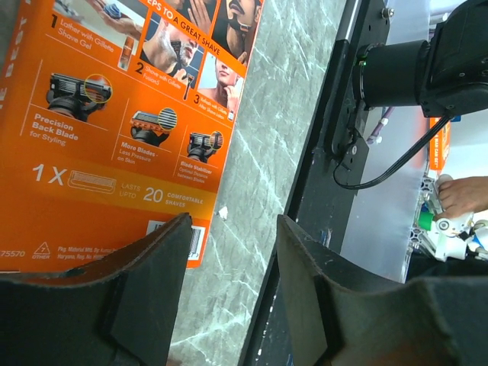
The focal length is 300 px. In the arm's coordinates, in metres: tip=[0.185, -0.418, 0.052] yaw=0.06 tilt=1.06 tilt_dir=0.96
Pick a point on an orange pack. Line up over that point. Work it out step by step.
Orange pack: pixel (120, 91)
Spot straight below the gripper: (207, 214)
Error right in the image ≈ -0.048 m
Error up in the image ≈ 0.058 m
Image right, in the arm's axes = (cos(yaw), sin(yaw)) = (cos(0.06), sin(0.06)) = (0.998, 0.060)
Image up, in the arm's axes = (-sin(yaw), cos(yaw)) = (-0.060, 0.998)
Move = error right × image right + error up × image up = -0.048 × (0.998, 0.060) + 0.058 × (-0.060, 0.998) = (-0.051, 0.055) m
New position = tip + move = (0.185, -0.418) + (-0.051, 0.055) = (0.134, -0.363) m
Length of the move = √((-0.051)² + 0.055²) = 0.075 m
Already lined up (within 0.02 m)? 0.075 ≥ 0.02, so no
